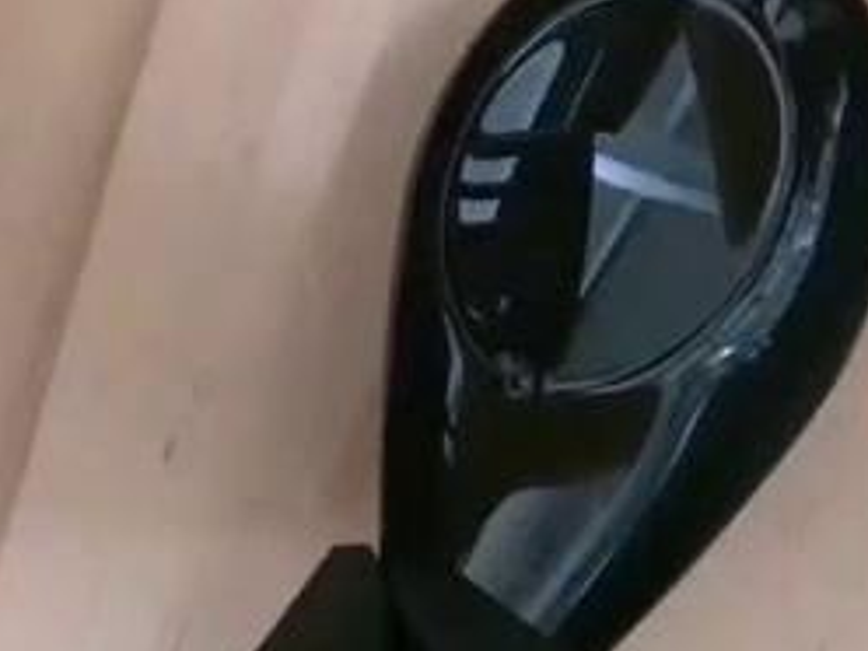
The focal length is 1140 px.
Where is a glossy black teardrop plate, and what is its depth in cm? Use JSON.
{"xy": [645, 229], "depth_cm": 10.8}
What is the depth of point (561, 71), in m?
0.104
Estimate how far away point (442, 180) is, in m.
0.106
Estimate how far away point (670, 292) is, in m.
0.109
